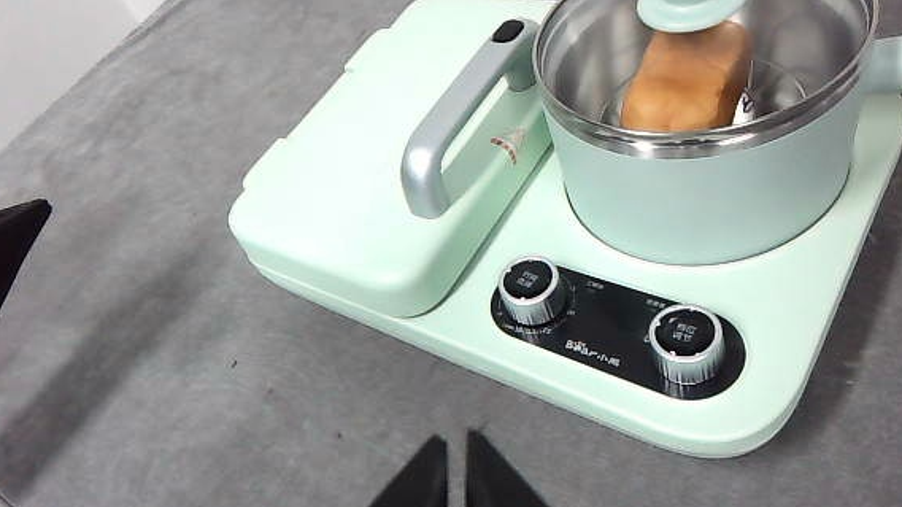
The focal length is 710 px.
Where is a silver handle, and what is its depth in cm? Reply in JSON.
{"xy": [505, 54], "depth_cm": 42.2}
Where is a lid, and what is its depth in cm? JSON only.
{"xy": [321, 218], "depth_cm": 44.5}
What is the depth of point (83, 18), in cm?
150.0
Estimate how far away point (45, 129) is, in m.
0.814
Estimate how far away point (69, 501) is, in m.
0.486
